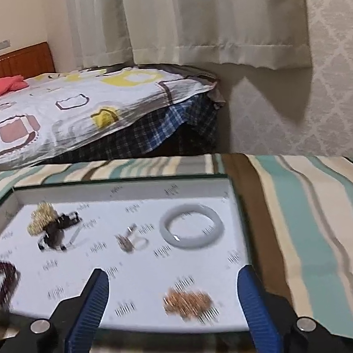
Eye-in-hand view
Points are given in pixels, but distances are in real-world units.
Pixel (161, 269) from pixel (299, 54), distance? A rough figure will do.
approximately 28 inches
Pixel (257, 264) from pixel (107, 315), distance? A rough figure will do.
approximately 6 inches
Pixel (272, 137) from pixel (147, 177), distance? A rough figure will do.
approximately 27 inches
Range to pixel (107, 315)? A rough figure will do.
approximately 8 inches
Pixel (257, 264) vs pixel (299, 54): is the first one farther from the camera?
no
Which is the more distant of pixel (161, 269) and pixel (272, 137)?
pixel (272, 137)
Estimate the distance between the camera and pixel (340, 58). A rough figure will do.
approximately 23 inches
